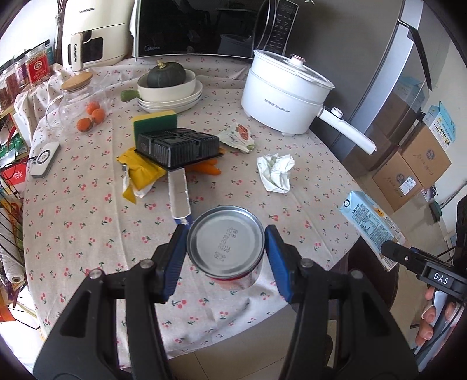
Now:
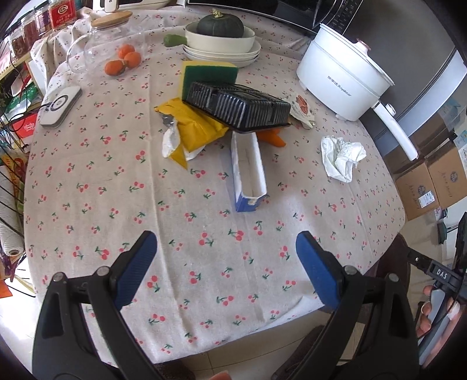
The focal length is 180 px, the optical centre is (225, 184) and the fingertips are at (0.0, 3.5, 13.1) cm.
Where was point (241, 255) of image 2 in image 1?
[188, 266]
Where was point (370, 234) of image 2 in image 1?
[325, 235]
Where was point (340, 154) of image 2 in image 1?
[273, 169]
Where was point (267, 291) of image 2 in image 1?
[216, 296]
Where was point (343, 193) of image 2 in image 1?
[286, 203]
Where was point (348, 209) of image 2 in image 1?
[293, 216]
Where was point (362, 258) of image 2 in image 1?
[318, 258]
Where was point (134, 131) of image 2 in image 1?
[102, 178]
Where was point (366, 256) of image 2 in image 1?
[322, 256]
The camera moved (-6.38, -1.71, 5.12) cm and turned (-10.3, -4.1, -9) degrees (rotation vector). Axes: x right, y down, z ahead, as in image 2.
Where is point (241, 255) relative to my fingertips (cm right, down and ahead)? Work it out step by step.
In image 1: (188, 266)
Lens distortion: too large to triangulate
Depth by eye ≈ 18.5 cm
Right of the camera ≈ 1.7 cm
Down from the camera ≈ 7.7 cm
From the fingertips = (right, down, depth) - fingertips = (1.7, 7.7, 18.5) - (0.0, 3.5, 13.1) = (1.7, 4.2, 5.4) cm
Would the fingertips close on that exact spot? no
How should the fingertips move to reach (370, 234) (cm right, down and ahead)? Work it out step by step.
In image 1: (325, 235)
Lens distortion: too large to triangulate
Depth by eye ≈ 22.3 cm
Right of the camera ≈ 24.7 cm
Down from the camera ≈ 8.6 cm
From the fingertips = (right, down, depth) - fingertips = (24.7, 8.6, 22.3) - (0.0, 3.5, 13.1) = (24.7, 5.1, 9.2) cm
Would the fingertips close on that exact spot? no
